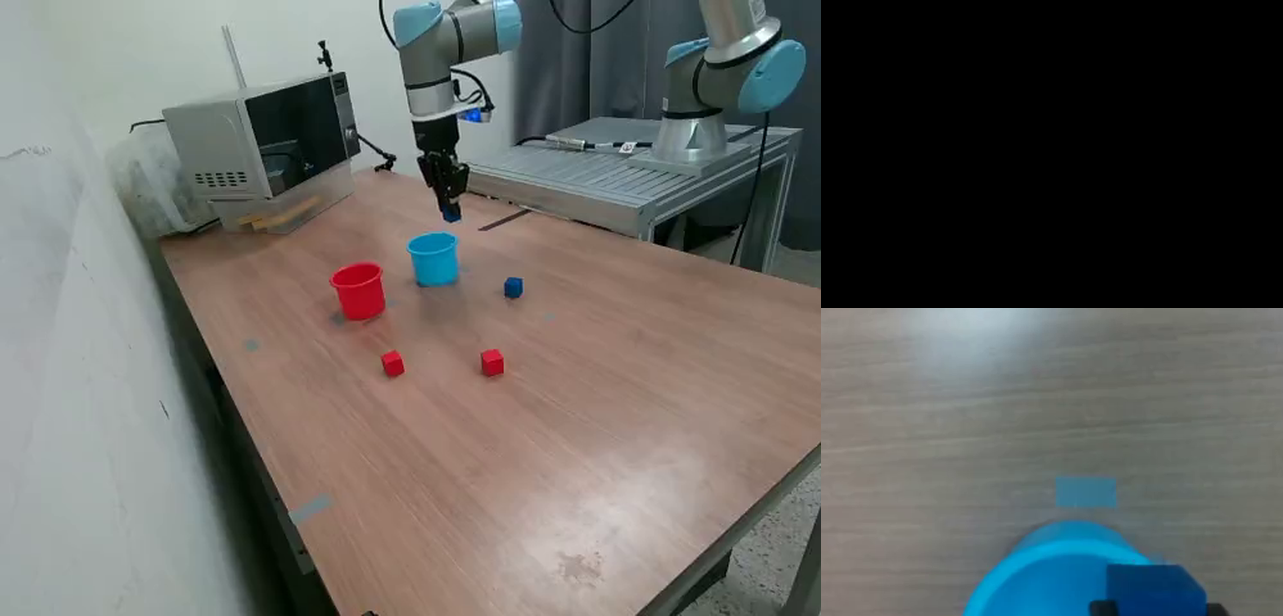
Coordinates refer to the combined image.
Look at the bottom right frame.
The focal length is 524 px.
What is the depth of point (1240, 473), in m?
0.28
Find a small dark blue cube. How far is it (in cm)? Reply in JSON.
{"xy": [1153, 604], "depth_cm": 14.8}
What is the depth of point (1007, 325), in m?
0.28
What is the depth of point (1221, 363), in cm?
27.7
